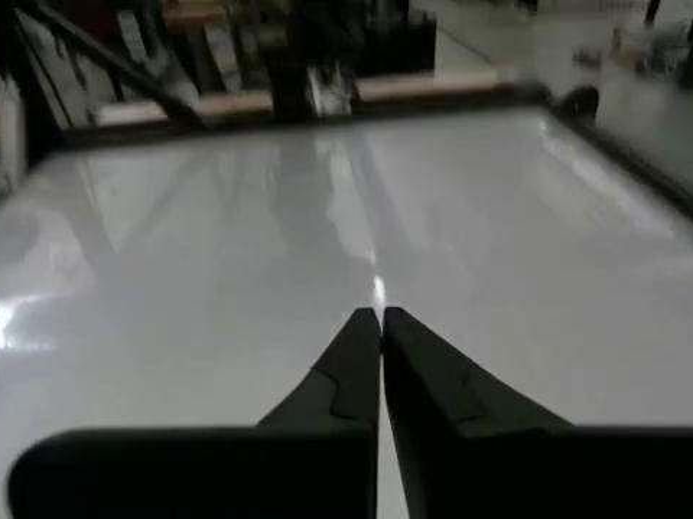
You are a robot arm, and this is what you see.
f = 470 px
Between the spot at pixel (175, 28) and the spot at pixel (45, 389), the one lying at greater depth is the spot at pixel (175, 28).
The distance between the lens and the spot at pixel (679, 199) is 465 mm.
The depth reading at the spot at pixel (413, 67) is 2583 mm.
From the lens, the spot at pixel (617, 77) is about 3341 mm away.
